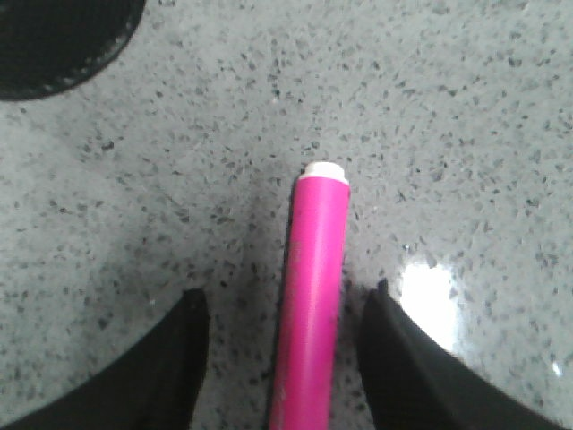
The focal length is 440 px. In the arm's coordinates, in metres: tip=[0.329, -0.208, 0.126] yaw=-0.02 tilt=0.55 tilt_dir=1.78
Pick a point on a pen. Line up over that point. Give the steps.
Pen: at (313, 305)
Spot straight below the gripper: (286, 321)
Error right in the image ≈ 0.007 m
Error up in the image ≈ 0.005 m
Image right, in the arm's axes = (cos(yaw), sin(yaw)) = (cos(-0.02), sin(-0.02)) = (1.000, -0.020)
Image up, in the arm's axes = (-sin(yaw), cos(yaw)) = (0.020, 1.000)
Move = error right × image right + error up × image up = 0.007 × (1.000, -0.020) + 0.005 × (0.020, 1.000) = (0.007, 0.005) m
New position = tip + move = (0.329, -0.208) + (0.007, 0.005) = (0.336, -0.203) m
Length of the move = √(0.007² + 0.005²) = 0.009 m
Already lined up (within 0.02 m)? 0.009 < 0.02, so yes
